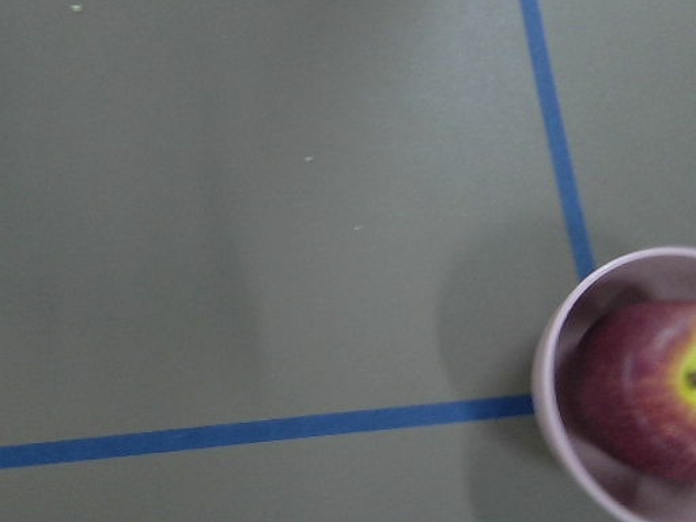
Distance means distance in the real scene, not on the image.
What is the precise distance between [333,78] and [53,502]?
0.801ft

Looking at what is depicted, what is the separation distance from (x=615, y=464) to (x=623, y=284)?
3.12 inches

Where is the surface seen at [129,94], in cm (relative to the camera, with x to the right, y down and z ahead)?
(-11.1, -8.5, 31.9)

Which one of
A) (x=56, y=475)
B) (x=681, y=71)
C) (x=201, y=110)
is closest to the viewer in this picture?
(x=56, y=475)

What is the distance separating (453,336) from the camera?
30.5 centimetres

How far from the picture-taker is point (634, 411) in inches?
10.37

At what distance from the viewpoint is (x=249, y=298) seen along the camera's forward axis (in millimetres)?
302

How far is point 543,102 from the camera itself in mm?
333

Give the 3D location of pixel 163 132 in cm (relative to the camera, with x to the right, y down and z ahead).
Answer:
(-9.3, -6.5, 31.7)

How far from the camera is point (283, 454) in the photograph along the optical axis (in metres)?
0.288

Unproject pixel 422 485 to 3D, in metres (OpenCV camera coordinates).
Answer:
(0.034, 0.104, 0.290)

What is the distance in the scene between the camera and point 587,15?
345mm

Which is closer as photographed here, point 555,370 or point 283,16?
point 555,370

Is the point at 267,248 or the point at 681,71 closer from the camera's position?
the point at 267,248

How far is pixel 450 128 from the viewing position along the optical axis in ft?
1.072

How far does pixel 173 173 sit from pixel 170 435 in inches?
5.00

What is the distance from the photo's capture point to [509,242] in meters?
0.317

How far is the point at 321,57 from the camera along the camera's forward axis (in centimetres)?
33.0

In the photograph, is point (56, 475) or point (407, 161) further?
point (407, 161)

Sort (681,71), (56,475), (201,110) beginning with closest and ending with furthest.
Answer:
(56,475)
(201,110)
(681,71)

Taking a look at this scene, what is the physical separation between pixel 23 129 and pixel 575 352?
28.7 centimetres

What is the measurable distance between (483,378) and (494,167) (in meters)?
0.106

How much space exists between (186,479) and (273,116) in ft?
0.594
